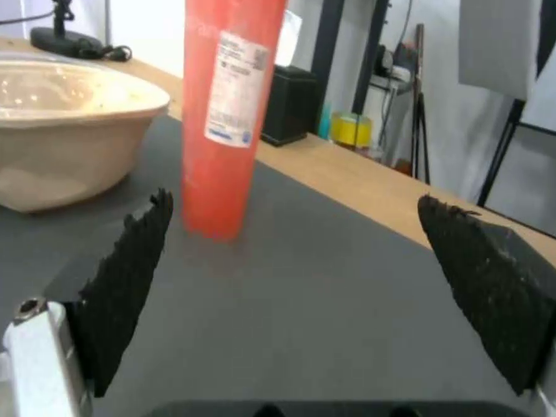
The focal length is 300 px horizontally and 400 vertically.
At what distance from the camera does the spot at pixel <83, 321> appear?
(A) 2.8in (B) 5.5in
(A) 2.8in
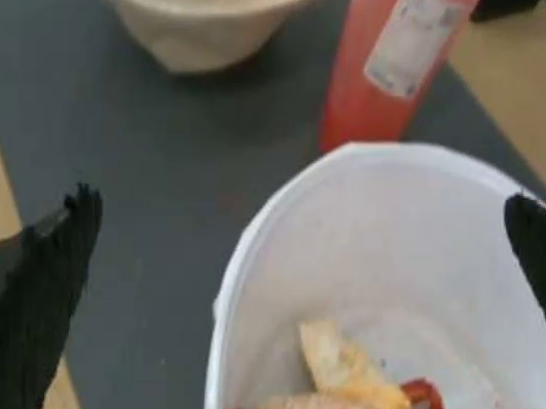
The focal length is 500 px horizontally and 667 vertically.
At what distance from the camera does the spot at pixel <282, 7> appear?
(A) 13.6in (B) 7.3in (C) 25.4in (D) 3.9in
(A) 13.6in
